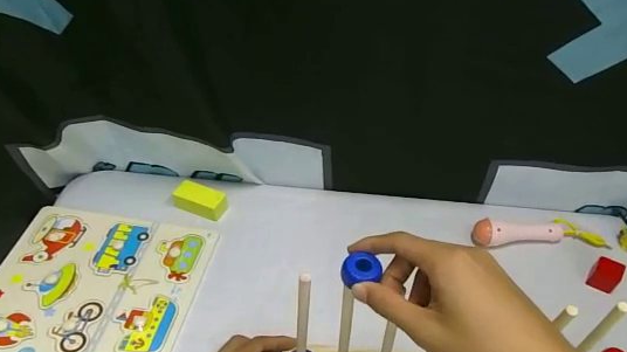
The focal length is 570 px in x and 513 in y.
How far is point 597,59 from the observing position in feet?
1.66

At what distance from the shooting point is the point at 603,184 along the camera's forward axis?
26.58 inches

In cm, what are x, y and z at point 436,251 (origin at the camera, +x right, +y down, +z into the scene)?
(7.4, 5.1, 33.7)

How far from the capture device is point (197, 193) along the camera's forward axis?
27.59 inches

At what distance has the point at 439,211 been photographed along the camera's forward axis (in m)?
0.72

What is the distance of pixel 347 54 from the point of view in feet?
1.78

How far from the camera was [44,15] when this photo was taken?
53.3 cm

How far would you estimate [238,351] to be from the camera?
52.5 centimetres

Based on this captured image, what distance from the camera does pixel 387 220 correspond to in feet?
2.36

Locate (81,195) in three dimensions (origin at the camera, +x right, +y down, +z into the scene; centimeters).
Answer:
(-29.3, 2.9, 73.7)

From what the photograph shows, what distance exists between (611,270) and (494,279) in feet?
1.29

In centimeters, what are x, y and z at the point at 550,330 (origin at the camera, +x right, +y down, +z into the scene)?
(13.3, 9.7, 30.8)

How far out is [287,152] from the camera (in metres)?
0.70
